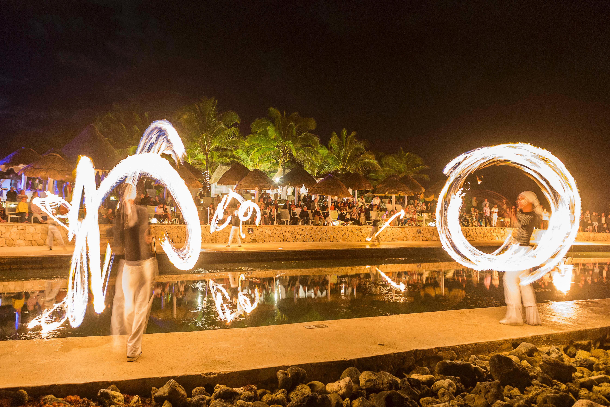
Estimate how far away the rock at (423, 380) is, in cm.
433.2
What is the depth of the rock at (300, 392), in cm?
377.7
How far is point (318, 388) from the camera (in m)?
3.986
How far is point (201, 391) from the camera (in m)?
3.725
